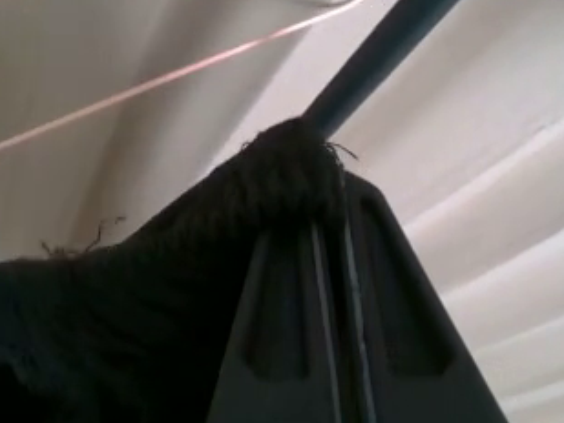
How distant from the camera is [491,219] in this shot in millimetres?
635

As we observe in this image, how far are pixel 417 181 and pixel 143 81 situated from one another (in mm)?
289

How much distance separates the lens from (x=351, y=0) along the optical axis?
1.450ft

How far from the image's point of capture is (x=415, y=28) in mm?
247

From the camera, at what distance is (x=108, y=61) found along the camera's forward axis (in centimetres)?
55.2

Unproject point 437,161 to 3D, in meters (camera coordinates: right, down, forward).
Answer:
(0.151, -0.049, 0.575)

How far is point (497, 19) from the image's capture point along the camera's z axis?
0.439 metres

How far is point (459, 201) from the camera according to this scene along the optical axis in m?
0.619

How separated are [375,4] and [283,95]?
12.5cm

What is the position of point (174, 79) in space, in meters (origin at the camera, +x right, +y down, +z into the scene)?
(-0.100, -0.123, 0.547)

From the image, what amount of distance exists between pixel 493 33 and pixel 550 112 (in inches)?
3.93

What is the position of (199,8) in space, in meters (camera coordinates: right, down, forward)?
(-0.067, -0.166, 0.481)

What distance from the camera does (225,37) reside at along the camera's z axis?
0.500 metres

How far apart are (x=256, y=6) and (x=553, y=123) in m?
0.274

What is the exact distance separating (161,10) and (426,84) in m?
0.231

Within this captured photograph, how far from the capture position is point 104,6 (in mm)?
499

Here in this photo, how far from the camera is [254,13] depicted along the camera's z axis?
472mm

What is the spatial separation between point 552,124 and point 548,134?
1.1 centimetres
